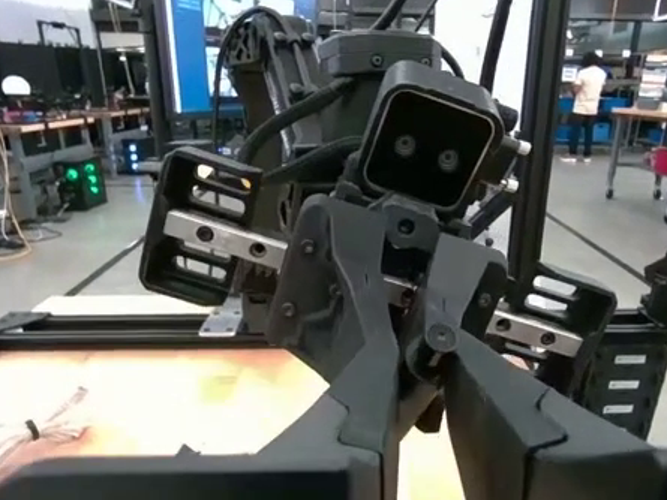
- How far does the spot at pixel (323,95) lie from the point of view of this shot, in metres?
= 0.257
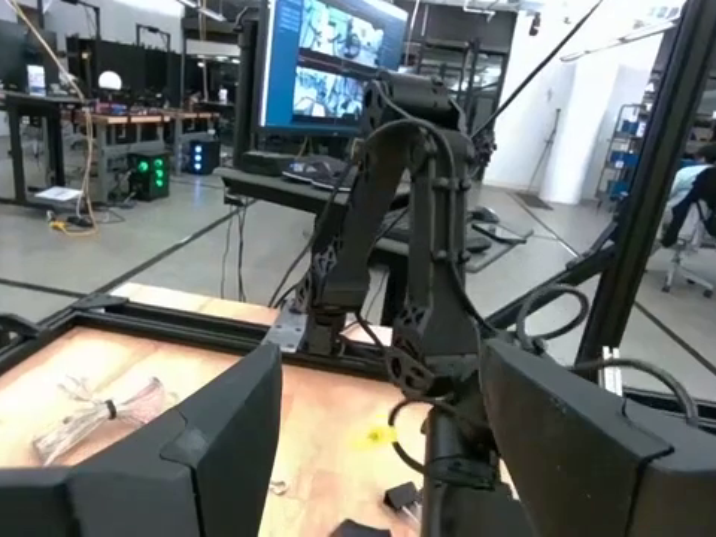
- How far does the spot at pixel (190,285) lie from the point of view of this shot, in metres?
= 3.024
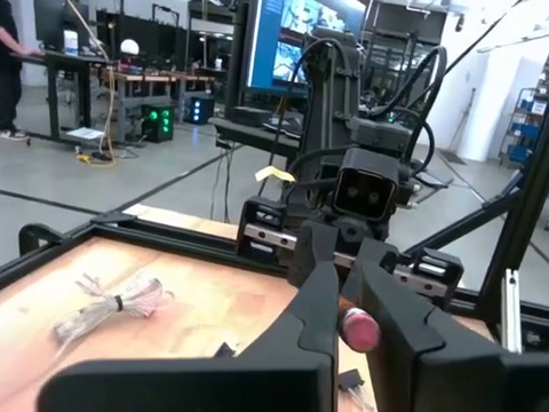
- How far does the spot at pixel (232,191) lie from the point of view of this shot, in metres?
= 3.559
